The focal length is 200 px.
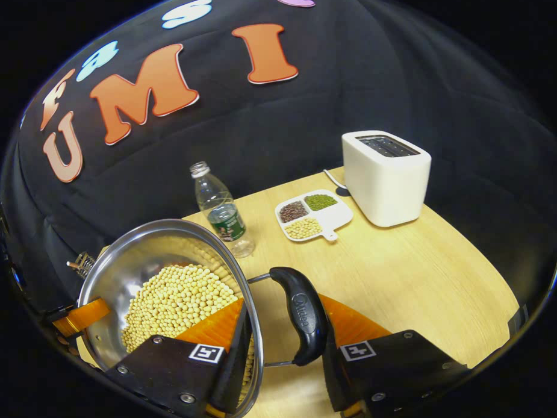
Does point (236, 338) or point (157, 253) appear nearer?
point (236, 338)

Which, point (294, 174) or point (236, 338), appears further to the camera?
point (294, 174)

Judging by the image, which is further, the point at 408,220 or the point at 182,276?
the point at 408,220

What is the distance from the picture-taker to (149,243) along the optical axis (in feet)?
0.653

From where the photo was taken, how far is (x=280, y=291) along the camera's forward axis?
10.98 inches

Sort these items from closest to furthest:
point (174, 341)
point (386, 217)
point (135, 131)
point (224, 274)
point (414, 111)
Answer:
point (174, 341) < point (224, 274) < point (386, 217) < point (135, 131) < point (414, 111)

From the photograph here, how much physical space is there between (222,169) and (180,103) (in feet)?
0.887

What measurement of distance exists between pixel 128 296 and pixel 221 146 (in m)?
0.497

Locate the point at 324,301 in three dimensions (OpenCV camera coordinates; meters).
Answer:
(0.033, 0.074, 0.120)

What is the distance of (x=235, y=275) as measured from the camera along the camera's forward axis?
0.125 m

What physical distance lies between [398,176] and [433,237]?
0.525 ft

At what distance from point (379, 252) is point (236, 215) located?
258 millimetres

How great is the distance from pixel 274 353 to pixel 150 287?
0.193m

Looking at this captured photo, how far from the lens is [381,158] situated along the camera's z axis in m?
0.261

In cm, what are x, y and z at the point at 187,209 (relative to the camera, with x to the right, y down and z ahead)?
(-31.5, 0.2, 61.8)

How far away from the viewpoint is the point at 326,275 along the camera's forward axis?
0.286 metres

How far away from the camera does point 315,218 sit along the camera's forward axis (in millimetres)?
389

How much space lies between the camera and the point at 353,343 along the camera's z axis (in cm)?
6.8

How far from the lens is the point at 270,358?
18.4 cm

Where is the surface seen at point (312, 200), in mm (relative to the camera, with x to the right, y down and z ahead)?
(79, -22, 447)

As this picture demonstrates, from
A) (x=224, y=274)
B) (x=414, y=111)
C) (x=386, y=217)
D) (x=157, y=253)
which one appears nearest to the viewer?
(x=224, y=274)

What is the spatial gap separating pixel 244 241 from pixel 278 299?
13.8 cm

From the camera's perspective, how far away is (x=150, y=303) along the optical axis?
0.174 meters
